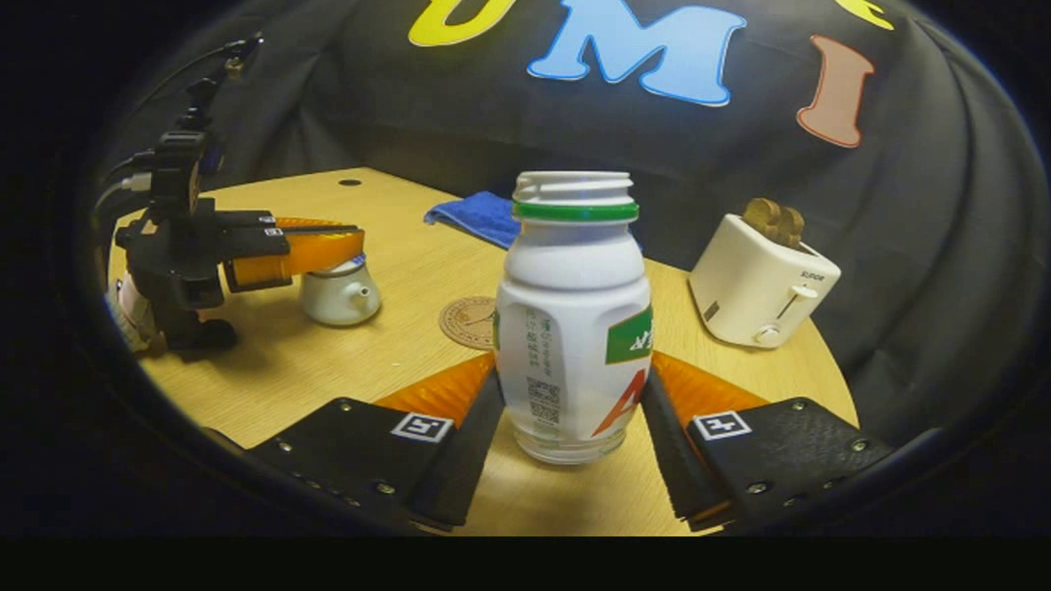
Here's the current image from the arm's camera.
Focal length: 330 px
Operator: gripper aperture needed for the bottle near (x=574, y=293)? Reply in plain English.
Robot: To grasp the bottle near (x=574, y=293), the gripper must open about 5.2 centimetres.
Operator: How far into the scene is the blue cloth, counting from the camera? Reply in plain English.
Robot: Measured from the camera, the blue cloth is 50.2 centimetres away.
Operator: what depth is the bottle near (x=574, y=293) at
Reply in plain English.
Robot: The bottle near (x=574, y=293) has a depth from the camera of 9.4 centimetres.
